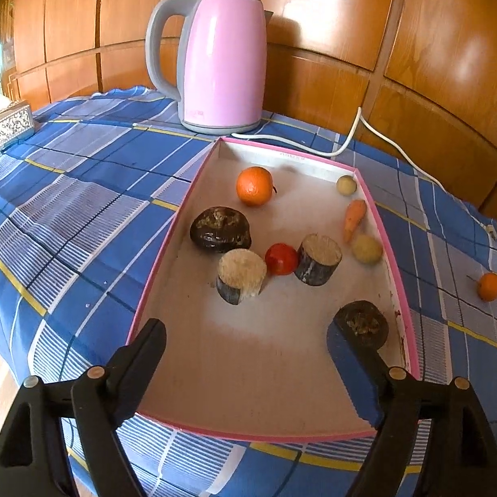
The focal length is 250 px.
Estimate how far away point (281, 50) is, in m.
0.376
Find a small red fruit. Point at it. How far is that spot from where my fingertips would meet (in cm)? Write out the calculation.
Where the fingertips would meet: pixel (244, 317), depth ≈ 13.1 cm
Small red fruit: pixel (282, 259), depth ≈ 18.2 cm
Forward = object depth - fingertip depth = 18.2 - 13.1 = 5.1 cm
Right of the fingertips ≈ 2.8 cm
Down from the fingertips ≈ -3.0 cm
Distance = sqrt(forward^2 + right^2 + down^2) = sqrt(5.1^2 + 2.8^2 + (-3.0)^2) = 6.5 cm
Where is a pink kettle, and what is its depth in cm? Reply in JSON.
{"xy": [217, 91], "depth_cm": 30.8}
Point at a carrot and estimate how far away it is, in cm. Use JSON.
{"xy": [356, 210], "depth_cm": 24.7}
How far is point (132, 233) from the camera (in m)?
0.210
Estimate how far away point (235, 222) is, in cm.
19.3
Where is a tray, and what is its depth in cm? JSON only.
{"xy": [251, 370], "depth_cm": 14.6}
